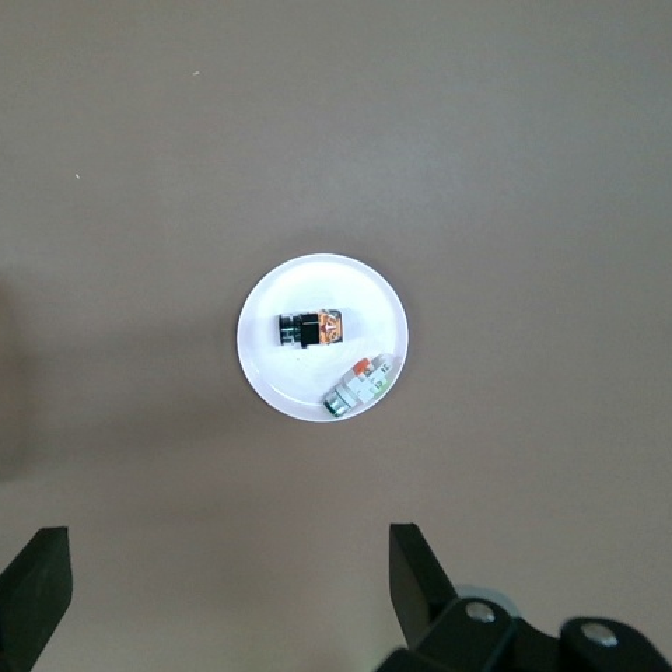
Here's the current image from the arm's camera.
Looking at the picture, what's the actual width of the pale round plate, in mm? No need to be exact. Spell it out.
One hundred eighty-seven millimetres.
